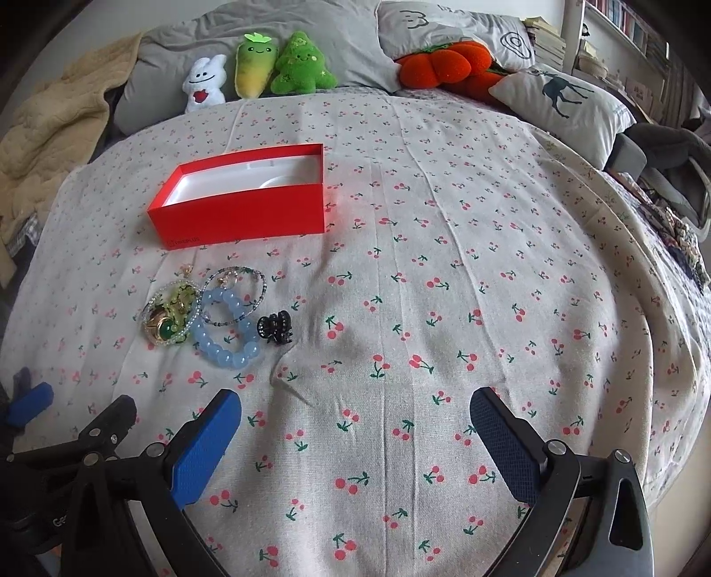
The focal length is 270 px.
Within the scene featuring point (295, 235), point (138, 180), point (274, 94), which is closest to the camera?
point (295, 235)

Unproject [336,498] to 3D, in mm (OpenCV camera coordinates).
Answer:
(-11, 103, 127)

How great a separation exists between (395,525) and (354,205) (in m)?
0.285

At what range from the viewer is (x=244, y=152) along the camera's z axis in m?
0.248

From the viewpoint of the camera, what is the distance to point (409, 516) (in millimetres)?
120

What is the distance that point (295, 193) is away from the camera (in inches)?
8.41

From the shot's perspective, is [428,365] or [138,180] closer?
[428,365]

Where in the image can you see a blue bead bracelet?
(227,333)

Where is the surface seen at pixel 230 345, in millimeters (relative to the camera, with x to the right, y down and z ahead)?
(-93, 24, 186)

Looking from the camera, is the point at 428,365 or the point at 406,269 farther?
the point at 406,269

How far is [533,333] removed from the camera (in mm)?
194

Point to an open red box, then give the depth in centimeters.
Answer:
(245, 218), 22.6 centimeters

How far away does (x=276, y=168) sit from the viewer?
0.847 ft

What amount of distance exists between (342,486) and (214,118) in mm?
592

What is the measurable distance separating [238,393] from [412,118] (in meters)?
0.509

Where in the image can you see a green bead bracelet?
(178,302)

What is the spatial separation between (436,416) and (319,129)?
0.435m

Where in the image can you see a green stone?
[162, 331]

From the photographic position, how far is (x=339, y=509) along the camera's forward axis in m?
0.123

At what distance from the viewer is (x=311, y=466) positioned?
0.133m

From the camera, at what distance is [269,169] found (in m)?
0.258

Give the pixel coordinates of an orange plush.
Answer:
(445, 67)
